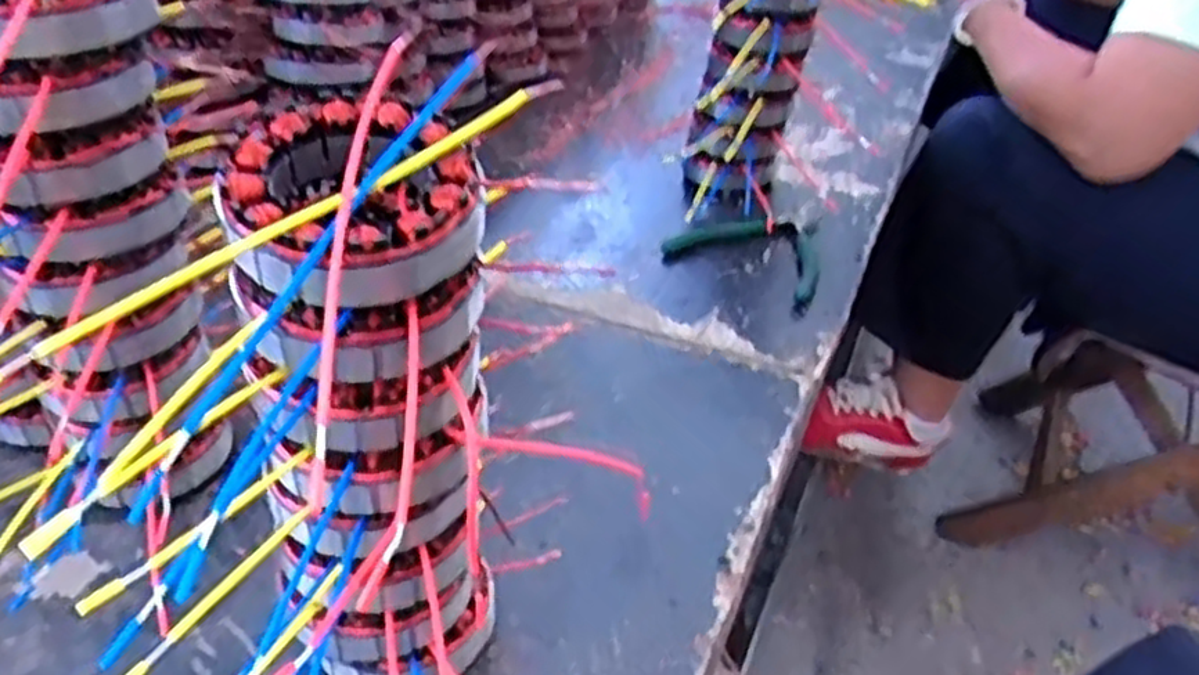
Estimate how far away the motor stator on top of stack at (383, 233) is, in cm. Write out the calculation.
Endpoints: (215, 206), (485, 208)
Actual size ≈ 9.3 cm
Size in the image = √((485 − 215)² + (208 − 206)²) = 270 px
Focal length ≈ 960 px
Depth = focal length × actual size ÷ size in the image = 960 × 9.3 ÷ 270 = 33.1 cm
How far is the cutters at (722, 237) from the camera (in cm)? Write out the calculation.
Endpoints: (664, 240), (813, 297)
Actual size ≈ 13.2 cm
Size in the image = √((813 − 664)² + (297 − 240)²) = 160 px
Depth = focal length × actual size ÷ size in the image = 960 × 13.2 ÷ 160 = 79.2 cm
